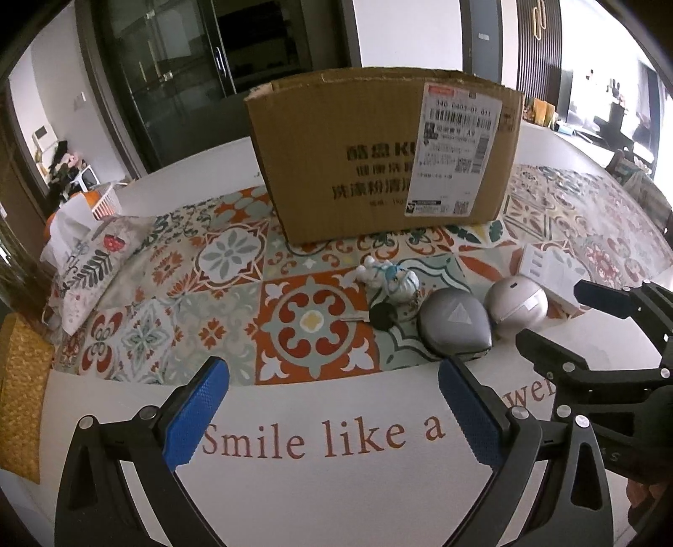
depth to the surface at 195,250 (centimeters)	28.7
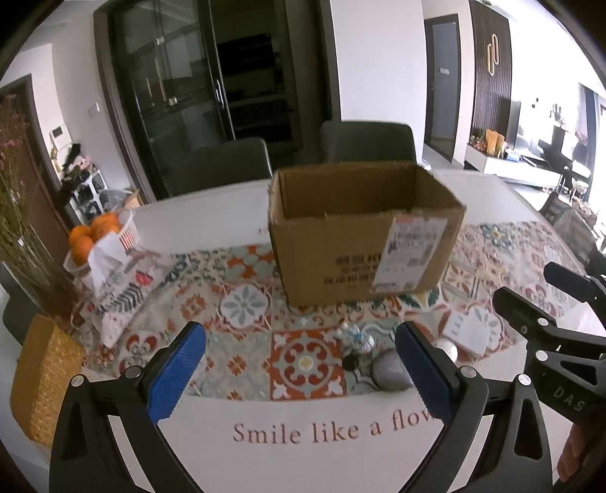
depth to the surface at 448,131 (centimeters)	261.8
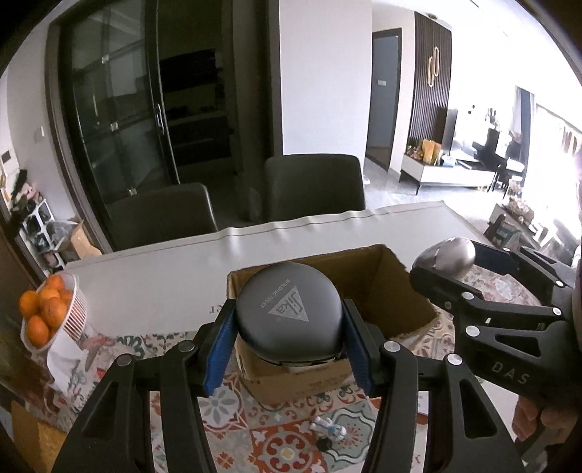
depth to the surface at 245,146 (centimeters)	144.0
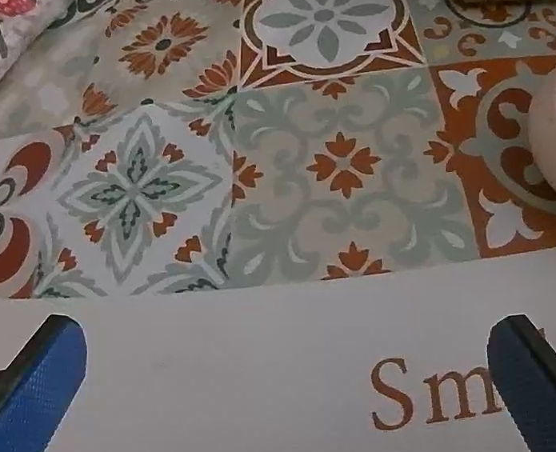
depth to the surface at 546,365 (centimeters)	8.6
